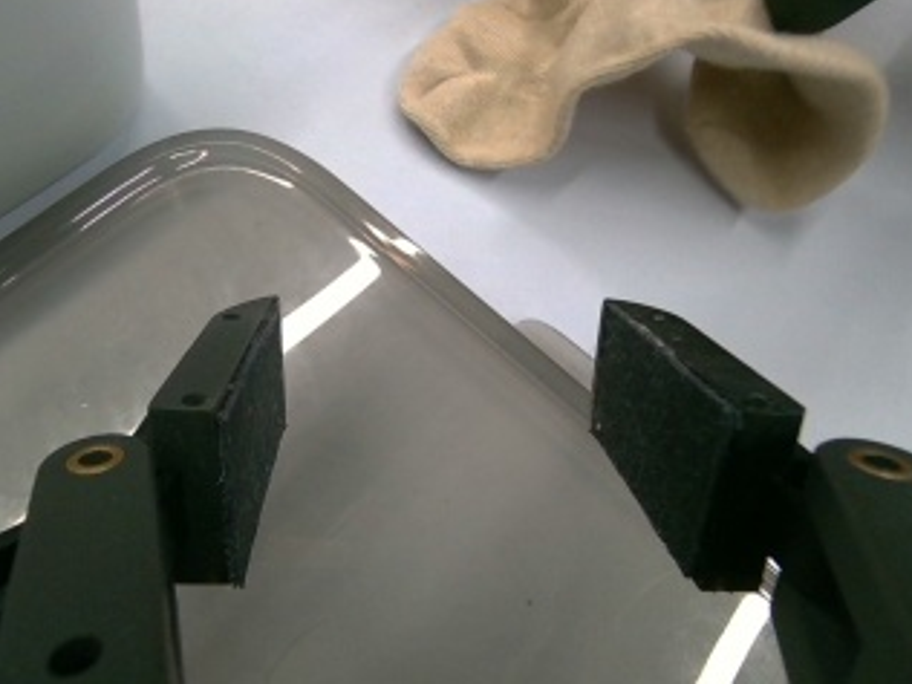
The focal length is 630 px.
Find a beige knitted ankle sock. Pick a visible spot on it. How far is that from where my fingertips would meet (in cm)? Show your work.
Where the fingertips would meet: pixel (435, 373), depth ≈ 11.2 cm
Beige knitted ankle sock: pixel (789, 96), depth ≈ 17.9 cm
Forward = object depth − fingertip depth = 17.9 − 11.2 = 6.7 cm
Right of the fingertips ≈ 10.9 cm
Down from the fingertips ≈ -7.6 cm
Total distance = √(forward² + right² + down²) = √(6.7² + 10.9² + (-7.6)²) = 14.9 cm
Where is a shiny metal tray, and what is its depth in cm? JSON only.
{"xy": [460, 561], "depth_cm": 13.0}
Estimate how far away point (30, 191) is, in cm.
14.6
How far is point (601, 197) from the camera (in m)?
0.18
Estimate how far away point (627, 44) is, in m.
0.15
